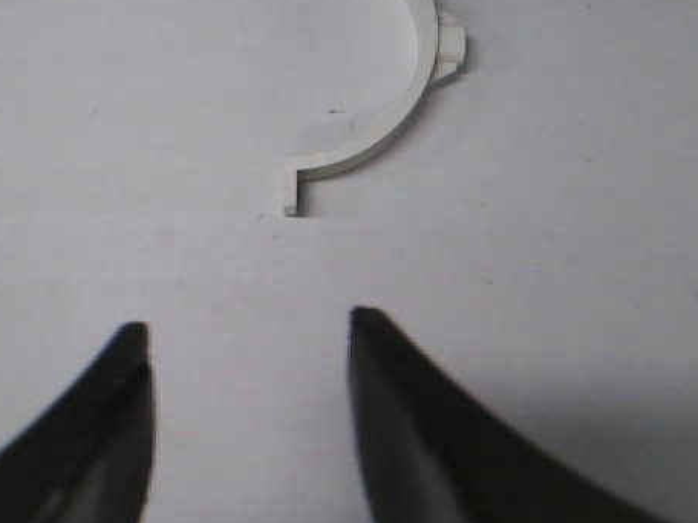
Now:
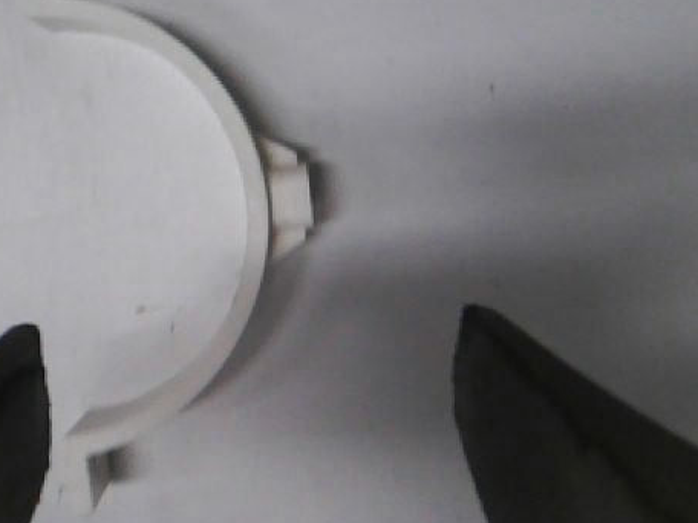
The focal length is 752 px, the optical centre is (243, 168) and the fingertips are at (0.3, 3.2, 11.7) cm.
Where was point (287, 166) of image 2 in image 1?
[451, 24]
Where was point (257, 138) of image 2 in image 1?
[433, 8]
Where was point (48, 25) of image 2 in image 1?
out of view
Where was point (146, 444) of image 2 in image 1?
[324, 194]
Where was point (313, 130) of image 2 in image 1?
[465, 16]
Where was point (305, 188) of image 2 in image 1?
[462, 38]
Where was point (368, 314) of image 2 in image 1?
[490, 134]
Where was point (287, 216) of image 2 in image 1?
[448, 51]
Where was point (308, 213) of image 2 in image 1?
[462, 52]
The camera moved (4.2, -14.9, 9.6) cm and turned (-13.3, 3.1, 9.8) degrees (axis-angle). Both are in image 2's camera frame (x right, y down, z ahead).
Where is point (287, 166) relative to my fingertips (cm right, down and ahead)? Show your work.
Same point in image 1: (451, 24)
Lens distortion: small
Without the rotation = (451, 24) rotated by (13.3, -3.1, -9.8) degrees = (378, -198)
Disparity in y = -198 − 166 = -364 px
Pixels from centre = -198 − 168 = -366 px
Depth = (focal length × move down − pixels from centre × move ahead) ÷ disparity = (752 × (-14.9) − (-366) × 9.6) ÷ (-364) = (-11204.8 − (-3513.6)) ÷ (-364) = -7691.2 ÷ (-364) = 21.1 cm
Right of the camera = (x − centre x) × depth ÷ focal length = (287 − 243) × 21.1 ÷ 752 = 1.2 cm
Down from the camera = (y − centre y) × depth ÷ focal length = (166 − 168) × 21.1 ÷ 752 = -0.1 cm
Offset = (right, down, depth) − fingertips = (1.2, -0.1, 21.1) − (0.3, 3.2, 11.7) = (0.9, -3.3, 9.4) cm
Between the fingers? no
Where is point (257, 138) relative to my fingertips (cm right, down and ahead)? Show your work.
Same point in image 1: (433, 8)
Lens distortion: small
Without the rotation = (433, 8) rotated by (13.3, -3.1, -9.8) degrees = (357, -214)
Disparity in y = -214 − 138 = -352 px
Pixels from centre = -214 − 168 = -382 px
Depth = (focal length × move down − pixels from centre × move ahead) ÷ disparity = (752 × (-14.9) − (-382) × 9.6) ÷ (-352) = (-11204.8 − (-3667.2)) ÷ (-352) = -7537.6 ÷ (-352) = 21.4 cm
Right of the camera = (x − centre x) × depth ÷ focal length = (257 − 243) × 21.4 ÷ 752 = 0.4 cm
Down from the camera = (y − centre y) × depth ÷ focal length = (138 − 168) × 21.4 ÷ 752 = -0.9 cm
Offset = (right, down, depth) − fingertips = (0.4, -0.9, 21.4) − (0.3, 3.2, 11.7) = (0.1, -4.1, 9.7) cm
Between the fingers? no
